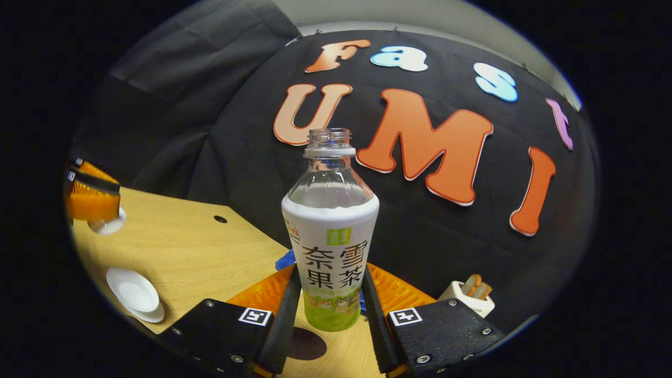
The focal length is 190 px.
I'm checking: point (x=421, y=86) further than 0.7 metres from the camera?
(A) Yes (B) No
B
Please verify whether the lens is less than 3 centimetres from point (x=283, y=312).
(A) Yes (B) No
B
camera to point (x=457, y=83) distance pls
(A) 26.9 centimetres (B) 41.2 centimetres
B
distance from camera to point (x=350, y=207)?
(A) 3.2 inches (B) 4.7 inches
A
